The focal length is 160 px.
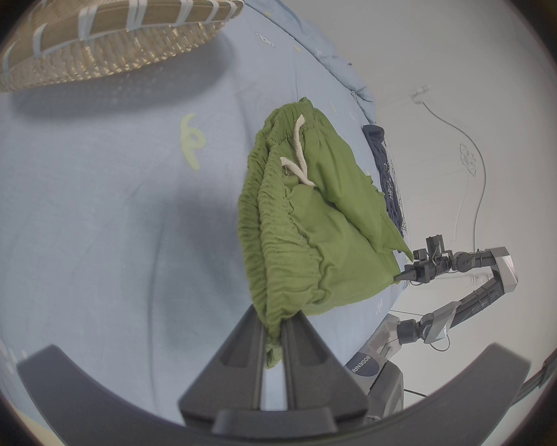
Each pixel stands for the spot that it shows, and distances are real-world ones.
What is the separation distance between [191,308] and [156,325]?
26 millimetres

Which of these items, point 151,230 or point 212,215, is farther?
point 212,215

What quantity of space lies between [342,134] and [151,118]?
403mm

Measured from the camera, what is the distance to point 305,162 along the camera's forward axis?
0.570ft

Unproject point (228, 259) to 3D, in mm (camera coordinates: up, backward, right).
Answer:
(-28, -119, -38)

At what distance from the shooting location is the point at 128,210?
2.96 inches

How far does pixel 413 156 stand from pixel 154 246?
53.30 inches

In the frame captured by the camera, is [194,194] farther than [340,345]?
No

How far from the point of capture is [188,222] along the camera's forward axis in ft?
0.336

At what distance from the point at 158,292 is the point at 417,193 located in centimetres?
124.0

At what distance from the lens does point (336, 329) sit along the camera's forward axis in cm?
20.5

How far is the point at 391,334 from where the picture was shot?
15.12 inches

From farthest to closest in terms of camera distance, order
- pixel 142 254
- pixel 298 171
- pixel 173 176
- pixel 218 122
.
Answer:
pixel 298 171 > pixel 218 122 > pixel 173 176 > pixel 142 254

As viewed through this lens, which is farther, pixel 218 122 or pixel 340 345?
pixel 340 345

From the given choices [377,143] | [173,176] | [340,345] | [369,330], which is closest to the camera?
[173,176]

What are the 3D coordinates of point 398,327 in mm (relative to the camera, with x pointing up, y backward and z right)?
(-346, -396, 404)

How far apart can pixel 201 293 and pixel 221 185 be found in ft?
0.279

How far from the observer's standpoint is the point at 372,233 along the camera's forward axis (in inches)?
9.89

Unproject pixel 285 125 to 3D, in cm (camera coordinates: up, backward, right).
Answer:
(11.4, -17.0, 0.8)

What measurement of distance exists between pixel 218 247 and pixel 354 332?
296 mm

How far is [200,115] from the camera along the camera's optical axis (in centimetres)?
11.8

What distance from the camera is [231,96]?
0.143 m

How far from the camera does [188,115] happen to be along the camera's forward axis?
109 millimetres
